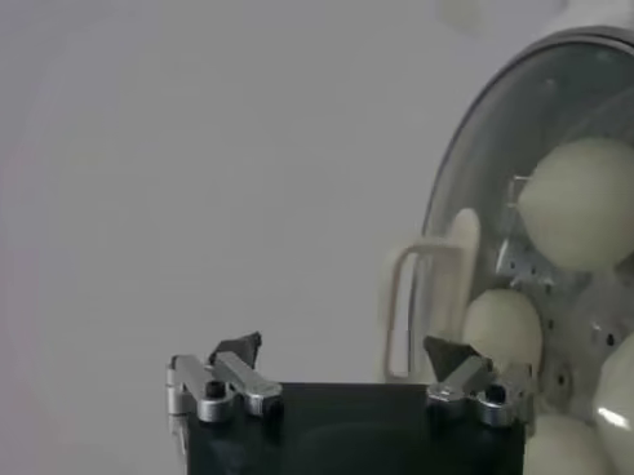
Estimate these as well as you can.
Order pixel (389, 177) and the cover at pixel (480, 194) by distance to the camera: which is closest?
The cover at pixel (480, 194).
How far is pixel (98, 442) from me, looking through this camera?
Roughly 557 millimetres.
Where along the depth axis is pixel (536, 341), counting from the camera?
Roughly 298 millimetres.
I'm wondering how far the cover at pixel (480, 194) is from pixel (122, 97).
Roughly 468 millimetres.
